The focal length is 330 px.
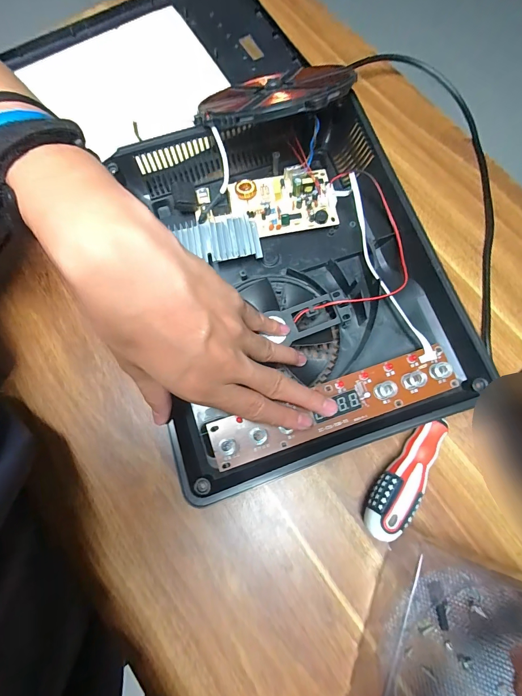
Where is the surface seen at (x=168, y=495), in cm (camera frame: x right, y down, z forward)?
(-8.6, 13.6, 30.1)

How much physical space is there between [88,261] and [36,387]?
230 millimetres

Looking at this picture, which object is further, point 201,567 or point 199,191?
point 199,191

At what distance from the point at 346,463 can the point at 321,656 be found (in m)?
0.15

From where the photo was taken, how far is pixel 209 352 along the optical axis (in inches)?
7.86

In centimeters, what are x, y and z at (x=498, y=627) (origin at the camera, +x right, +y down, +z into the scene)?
(19.8, 23.3, 27.0)

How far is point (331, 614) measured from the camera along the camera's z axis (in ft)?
0.91

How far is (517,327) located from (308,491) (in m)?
0.27

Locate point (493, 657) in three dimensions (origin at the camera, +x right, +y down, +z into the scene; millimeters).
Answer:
(193, 256, 268)

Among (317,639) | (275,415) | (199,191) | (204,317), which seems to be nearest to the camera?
(204,317)

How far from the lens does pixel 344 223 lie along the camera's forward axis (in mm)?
345

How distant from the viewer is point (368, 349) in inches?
11.91

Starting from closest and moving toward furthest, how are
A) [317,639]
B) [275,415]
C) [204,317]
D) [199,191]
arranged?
[204,317], [275,415], [317,639], [199,191]

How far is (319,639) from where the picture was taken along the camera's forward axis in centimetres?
27.1

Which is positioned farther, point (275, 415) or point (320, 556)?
point (320, 556)

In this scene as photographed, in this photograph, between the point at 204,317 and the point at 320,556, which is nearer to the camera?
the point at 204,317

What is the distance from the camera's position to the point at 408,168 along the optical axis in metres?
0.38

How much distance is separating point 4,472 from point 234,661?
23.8 cm

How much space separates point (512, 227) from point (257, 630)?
47.0 centimetres

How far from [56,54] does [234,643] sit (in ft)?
2.22

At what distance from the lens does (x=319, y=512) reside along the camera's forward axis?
0.29m

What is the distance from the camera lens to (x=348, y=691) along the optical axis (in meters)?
0.26

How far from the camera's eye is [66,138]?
0.18 metres
